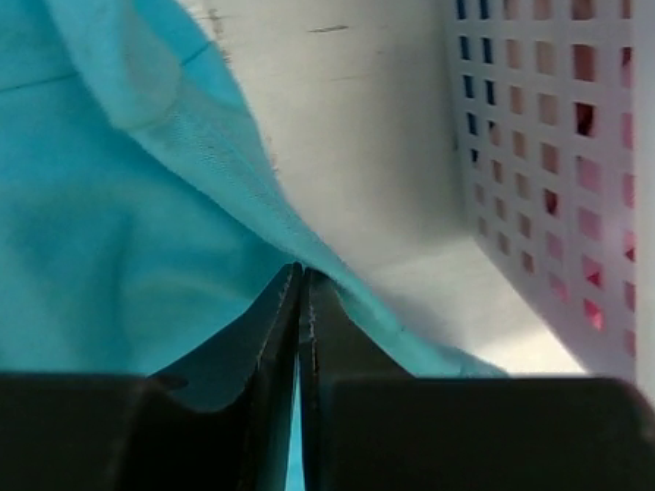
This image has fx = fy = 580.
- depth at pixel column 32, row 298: 14.2 cm
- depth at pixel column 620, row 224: 10.1 cm
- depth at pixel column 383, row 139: 17.4 cm
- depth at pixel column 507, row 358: 22.4 cm
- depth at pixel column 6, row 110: 12.9 cm
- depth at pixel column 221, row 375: 8.1 cm
